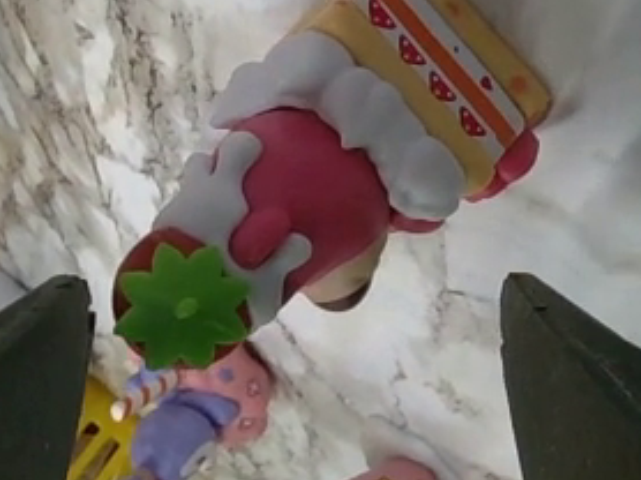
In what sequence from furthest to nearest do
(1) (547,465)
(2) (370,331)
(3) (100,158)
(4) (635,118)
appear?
(3) (100,158) > (2) (370,331) > (4) (635,118) > (1) (547,465)

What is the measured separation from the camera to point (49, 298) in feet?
0.44

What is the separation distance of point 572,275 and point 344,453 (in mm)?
190

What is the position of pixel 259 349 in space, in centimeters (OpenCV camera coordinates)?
(-2.1, 3.8, 32.4)

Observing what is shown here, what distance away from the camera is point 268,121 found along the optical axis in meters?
0.13

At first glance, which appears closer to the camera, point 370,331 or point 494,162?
point 494,162

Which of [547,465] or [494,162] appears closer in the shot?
[547,465]

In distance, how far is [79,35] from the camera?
237 mm

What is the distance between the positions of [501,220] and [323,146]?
0.06 m

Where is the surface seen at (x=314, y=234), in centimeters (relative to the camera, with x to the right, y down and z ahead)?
(-0.1, -0.1, 12.7)

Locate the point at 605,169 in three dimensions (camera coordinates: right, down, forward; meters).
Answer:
(0.049, -0.012, 0.154)

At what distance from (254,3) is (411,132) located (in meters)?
0.06

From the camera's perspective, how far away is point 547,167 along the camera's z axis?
6.39 inches

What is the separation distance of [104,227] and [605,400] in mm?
265

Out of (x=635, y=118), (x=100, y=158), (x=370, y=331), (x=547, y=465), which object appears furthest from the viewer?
(x=100, y=158)

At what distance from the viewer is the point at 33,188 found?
0.35 metres

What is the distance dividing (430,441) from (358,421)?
3.3cm

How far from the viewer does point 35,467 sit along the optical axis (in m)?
0.12

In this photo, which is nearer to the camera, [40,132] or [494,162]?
[494,162]

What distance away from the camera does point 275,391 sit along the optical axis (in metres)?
0.35

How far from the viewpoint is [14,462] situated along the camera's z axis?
0.11 metres

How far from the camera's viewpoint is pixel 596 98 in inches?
5.63

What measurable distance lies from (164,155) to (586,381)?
0.18 m
